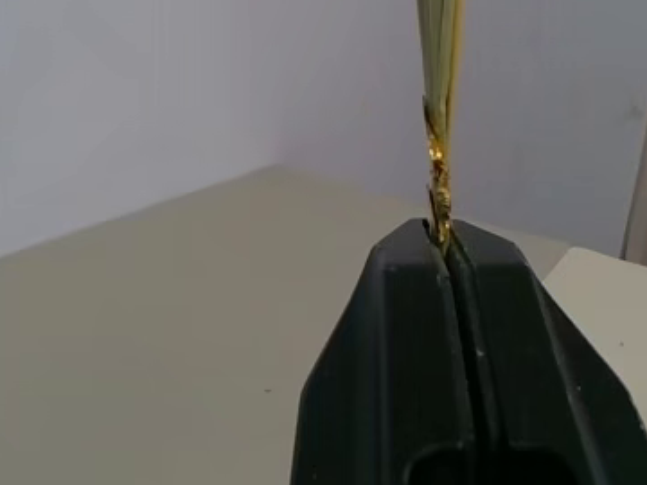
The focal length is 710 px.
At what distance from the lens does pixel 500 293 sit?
72 millimetres

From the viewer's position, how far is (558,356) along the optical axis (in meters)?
0.07

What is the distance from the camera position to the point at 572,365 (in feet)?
0.22

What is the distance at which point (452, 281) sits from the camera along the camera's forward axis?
2.99 inches

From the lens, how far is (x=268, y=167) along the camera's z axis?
2.866ft

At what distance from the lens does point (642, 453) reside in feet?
0.20

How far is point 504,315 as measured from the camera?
7.0 cm

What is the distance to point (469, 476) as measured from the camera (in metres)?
0.06

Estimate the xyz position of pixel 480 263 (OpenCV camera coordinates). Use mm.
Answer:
(17, 2, 76)

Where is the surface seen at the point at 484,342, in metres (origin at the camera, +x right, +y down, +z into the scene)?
(0.015, 0.009, 0.068)

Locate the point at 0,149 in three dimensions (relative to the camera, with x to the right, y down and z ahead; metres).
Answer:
(-0.266, -0.077, 0.595)

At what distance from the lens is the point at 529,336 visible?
0.07 meters

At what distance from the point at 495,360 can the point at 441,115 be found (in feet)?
0.10
